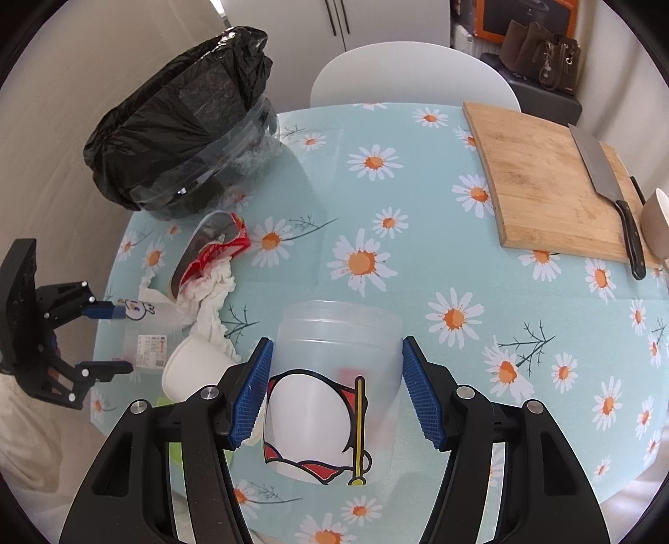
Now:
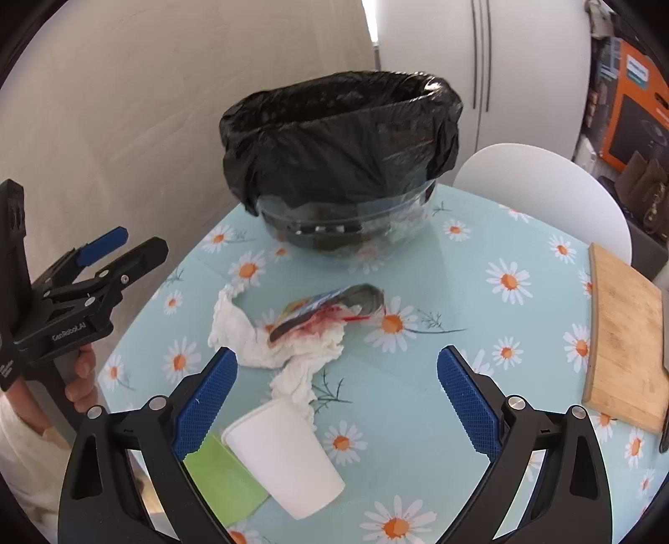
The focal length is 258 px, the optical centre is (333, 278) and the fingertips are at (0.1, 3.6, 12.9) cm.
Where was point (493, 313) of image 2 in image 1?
[363, 194]
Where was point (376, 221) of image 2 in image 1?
[218, 163]
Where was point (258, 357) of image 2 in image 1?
[179, 319]
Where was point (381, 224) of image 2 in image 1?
[224, 164]
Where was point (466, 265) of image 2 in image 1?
[327, 165]
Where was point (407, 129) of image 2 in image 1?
[203, 83]
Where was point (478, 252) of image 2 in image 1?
[337, 150]
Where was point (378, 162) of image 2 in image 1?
[190, 119]
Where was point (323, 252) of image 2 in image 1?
[199, 211]
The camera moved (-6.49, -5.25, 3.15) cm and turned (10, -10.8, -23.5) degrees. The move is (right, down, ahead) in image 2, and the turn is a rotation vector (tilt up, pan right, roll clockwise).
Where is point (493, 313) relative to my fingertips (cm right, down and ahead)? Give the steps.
Same point in image 1: (363, 194)
Lens distortion: too large to triangulate
Depth by eye ≈ 23.7 cm
Right of the camera ≈ 17.2 cm
Down from the camera ≈ 3.8 cm
From the fingertips = (right, down, depth) - fingertips = (17.2, 3.8, 23.7) - (0.1, 3.6, 12.9) = (17.1, 0.2, 10.8) cm
Is that point where the fingertips would close? no
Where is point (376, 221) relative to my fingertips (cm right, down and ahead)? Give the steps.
Same point in image 1: (218, 163)
Lens distortion: too large to triangulate
Depth by eye ≈ 22.9 cm
Right of the camera ≈ 3.9 cm
Down from the camera ≈ -5.2 cm
From the fingertips = (right, down, depth) - fingertips = (3.9, -5.2, 22.9) - (0.1, 3.6, 12.9) = (3.8, -8.8, 10.0) cm
Is that point where the fingertips would close? no
